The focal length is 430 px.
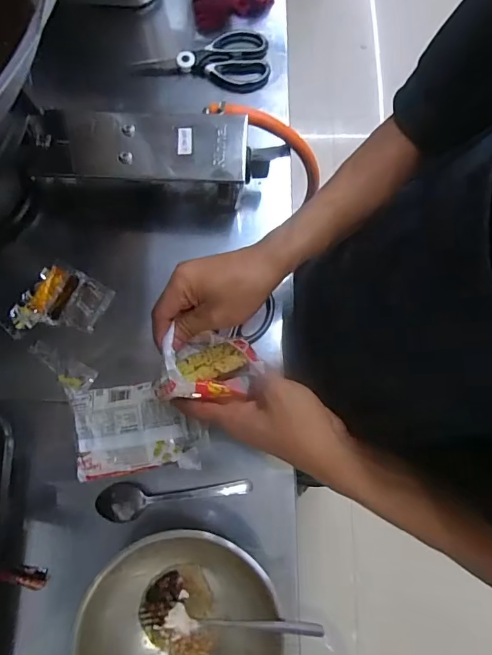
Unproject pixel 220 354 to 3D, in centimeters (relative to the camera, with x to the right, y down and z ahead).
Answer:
(-2.5, 2.6, 40.2)

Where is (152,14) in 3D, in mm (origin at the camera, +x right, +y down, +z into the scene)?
(-137, -455, 620)

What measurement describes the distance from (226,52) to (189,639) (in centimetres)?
72.6

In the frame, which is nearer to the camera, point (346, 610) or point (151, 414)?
point (151, 414)

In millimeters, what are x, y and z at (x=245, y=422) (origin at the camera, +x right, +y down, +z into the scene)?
(-1, 74, 333)

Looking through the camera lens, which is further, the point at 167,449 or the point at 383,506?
the point at 167,449

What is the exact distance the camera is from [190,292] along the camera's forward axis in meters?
0.345

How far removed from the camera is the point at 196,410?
0.368m

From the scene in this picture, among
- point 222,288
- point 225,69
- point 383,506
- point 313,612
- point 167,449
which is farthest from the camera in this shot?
point 313,612

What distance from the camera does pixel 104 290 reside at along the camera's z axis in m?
0.527

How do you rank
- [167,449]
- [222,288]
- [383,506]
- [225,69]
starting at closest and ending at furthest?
[383,506] → [222,288] → [167,449] → [225,69]

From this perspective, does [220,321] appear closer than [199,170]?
Yes

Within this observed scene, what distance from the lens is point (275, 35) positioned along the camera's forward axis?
62.7 centimetres

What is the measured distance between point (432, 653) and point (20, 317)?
1686mm

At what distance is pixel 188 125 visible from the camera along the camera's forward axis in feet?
1.598

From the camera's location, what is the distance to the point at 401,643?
1424mm

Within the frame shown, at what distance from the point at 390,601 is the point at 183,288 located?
5.234 ft

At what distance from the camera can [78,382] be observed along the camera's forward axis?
50.5cm

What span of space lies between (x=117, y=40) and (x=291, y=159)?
1.011 ft

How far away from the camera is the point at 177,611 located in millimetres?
453

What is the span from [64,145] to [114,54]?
0.766 ft

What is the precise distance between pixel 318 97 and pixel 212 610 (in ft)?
6.601

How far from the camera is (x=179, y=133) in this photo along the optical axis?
48.2cm
